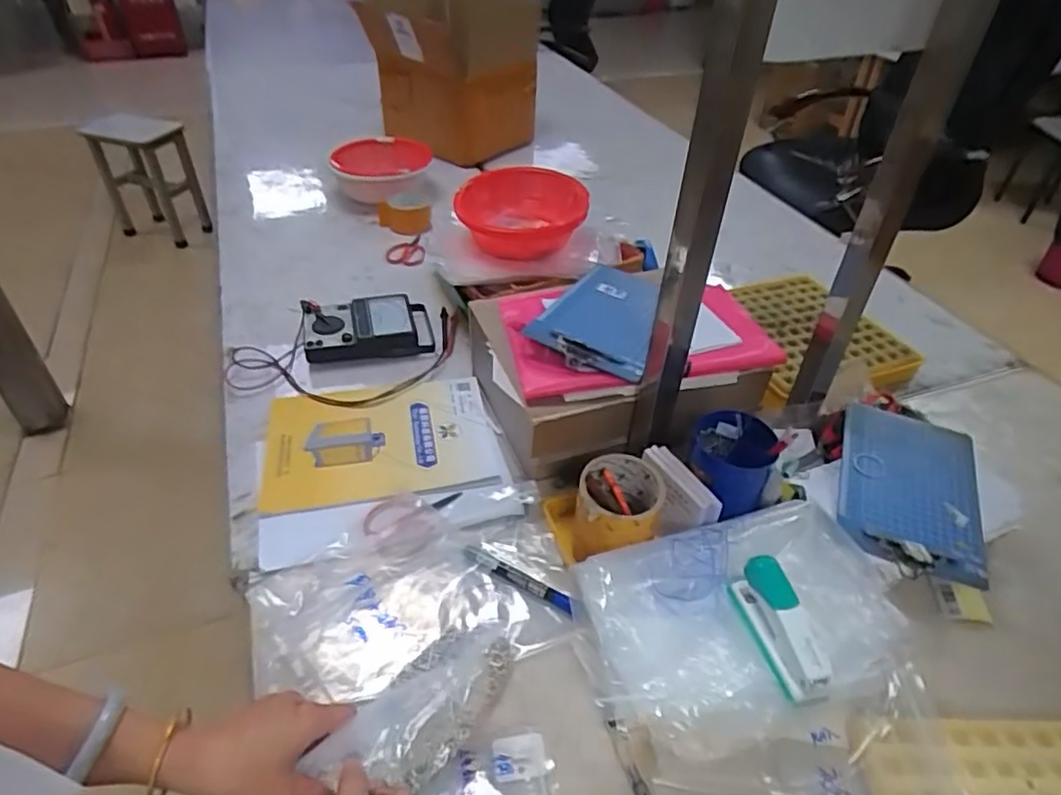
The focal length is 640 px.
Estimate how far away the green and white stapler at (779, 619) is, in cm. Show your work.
Opposite edges: (747, 561), (823, 697)
Real size across the line of sight: about 14.1 cm
Size in the image = sqrt((823 - 747)^2 + (697 - 561)^2) = 156 px
Depth = focal length * real size / size in the image = 640 * 14.1 / 156 = 57.8 cm
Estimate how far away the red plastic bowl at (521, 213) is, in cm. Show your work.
Opposite edges: (452, 208), (589, 208)
Real size across the line of sight: about 22.0 cm
Size in the image = 589 - 452 = 137 px
Depth = focal length * real size / size in the image = 640 * 22.0 / 137 = 102.8 cm
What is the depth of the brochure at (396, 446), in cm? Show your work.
Opposite edges: (260, 470), (495, 438)
Real size across the line of sight: about 31.3 cm
Size in the image = sqrt((495 - 260)^2 + (470 - 438)^2) = 237 px
Depth = focal length * real size / size in the image = 640 * 31.3 / 237 = 84.5 cm
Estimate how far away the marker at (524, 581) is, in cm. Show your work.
Opposite edges: (464, 549), (572, 609)
Real size across the line of sight: about 13.0 cm
Size in the image = sqrt((572 - 464)^2 + (609 - 549)^2) = 124 px
Depth = focal length * real size / size in the image = 640 * 13.0 / 124 = 67.1 cm
